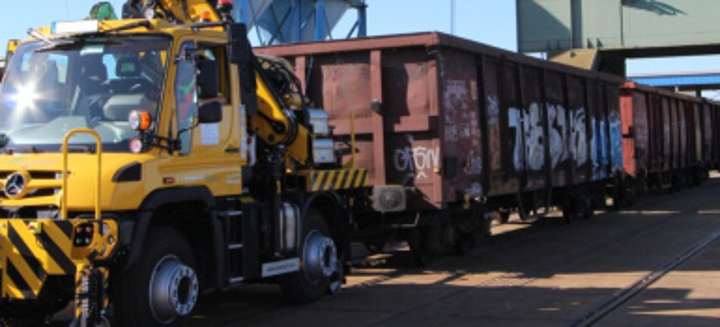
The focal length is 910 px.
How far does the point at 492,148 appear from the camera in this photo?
1417 centimetres

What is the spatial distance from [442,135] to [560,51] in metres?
19.4

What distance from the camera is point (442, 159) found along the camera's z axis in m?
12.3

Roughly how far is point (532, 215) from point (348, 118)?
549 centimetres

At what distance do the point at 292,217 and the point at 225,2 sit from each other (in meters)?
2.30

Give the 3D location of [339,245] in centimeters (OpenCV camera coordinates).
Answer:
(-24, 94, 1042)

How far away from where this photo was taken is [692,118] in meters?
31.4

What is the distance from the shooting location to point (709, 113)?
115ft

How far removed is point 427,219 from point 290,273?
3.71 meters

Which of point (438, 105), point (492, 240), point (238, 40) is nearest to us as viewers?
point (238, 40)

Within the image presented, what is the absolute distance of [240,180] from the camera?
8384 mm

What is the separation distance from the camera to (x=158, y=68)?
7.54 m

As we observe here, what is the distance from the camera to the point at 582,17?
30.3m

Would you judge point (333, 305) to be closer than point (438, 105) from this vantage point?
Yes

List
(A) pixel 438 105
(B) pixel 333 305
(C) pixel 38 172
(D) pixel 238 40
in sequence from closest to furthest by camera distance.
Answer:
(C) pixel 38 172
(D) pixel 238 40
(B) pixel 333 305
(A) pixel 438 105

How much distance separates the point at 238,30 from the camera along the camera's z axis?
26.8 ft

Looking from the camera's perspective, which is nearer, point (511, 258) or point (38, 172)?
point (38, 172)

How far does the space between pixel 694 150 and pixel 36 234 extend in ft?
93.6

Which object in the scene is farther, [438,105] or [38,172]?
[438,105]

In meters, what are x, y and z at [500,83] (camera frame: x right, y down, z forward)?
(2.26, -1.30, 14.68)

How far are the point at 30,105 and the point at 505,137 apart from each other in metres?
8.71

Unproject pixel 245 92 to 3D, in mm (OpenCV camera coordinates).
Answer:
(-1099, -684, 8684)

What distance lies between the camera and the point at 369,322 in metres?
8.64
